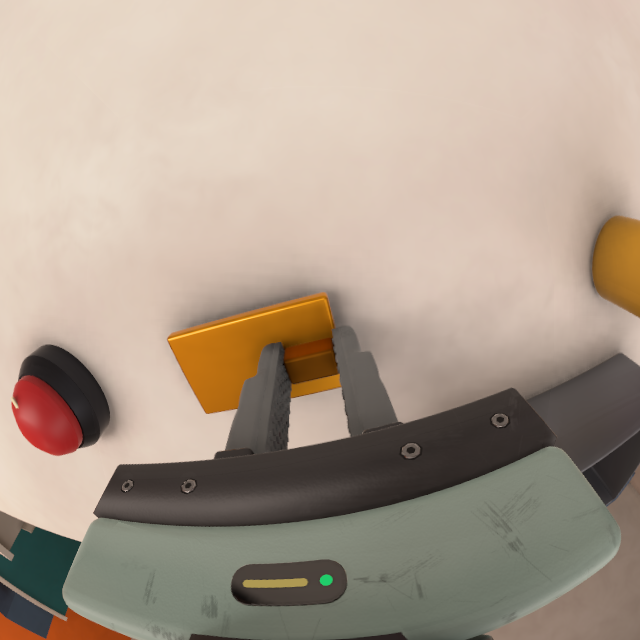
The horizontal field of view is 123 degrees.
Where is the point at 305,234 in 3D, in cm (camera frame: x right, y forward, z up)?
(-0.7, 14.6, 4.3)

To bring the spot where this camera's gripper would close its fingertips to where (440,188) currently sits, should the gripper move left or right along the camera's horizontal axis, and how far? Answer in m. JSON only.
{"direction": "right", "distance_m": 0.068}

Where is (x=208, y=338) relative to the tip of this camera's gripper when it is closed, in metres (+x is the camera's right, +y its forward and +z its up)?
(-0.053, -0.005, 0.007)

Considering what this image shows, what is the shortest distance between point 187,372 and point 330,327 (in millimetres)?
84

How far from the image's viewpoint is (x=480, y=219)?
14.5cm

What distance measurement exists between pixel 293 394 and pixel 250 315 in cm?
5.2

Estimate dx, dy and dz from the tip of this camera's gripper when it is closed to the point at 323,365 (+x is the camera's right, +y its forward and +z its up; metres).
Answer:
(0.006, -0.014, -0.005)

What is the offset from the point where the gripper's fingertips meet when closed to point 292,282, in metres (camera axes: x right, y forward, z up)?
(-0.010, 0.004, 0.036)

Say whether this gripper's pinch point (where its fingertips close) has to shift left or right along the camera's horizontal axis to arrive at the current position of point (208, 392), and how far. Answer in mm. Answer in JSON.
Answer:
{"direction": "left", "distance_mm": 60}

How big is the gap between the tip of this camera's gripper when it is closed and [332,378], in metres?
0.02

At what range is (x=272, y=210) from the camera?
5.54 inches

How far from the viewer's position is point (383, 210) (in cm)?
14.3

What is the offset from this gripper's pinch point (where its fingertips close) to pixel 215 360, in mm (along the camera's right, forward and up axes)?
(-52, 1, -6)

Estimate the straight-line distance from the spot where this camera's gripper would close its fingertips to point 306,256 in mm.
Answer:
49

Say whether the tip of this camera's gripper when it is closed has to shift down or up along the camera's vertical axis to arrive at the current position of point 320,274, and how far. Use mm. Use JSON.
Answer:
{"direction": "up", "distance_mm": 40}

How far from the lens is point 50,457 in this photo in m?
0.22

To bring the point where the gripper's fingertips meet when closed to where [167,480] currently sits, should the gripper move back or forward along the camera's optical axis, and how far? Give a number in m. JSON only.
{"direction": "back", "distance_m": 0.092}

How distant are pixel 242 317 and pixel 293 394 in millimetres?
52

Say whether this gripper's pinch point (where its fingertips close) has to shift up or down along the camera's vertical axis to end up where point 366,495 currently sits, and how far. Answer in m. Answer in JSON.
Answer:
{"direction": "down", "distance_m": 0.016}

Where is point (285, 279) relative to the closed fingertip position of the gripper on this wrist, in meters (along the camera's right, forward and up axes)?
(-0.014, 0.004, 0.037)
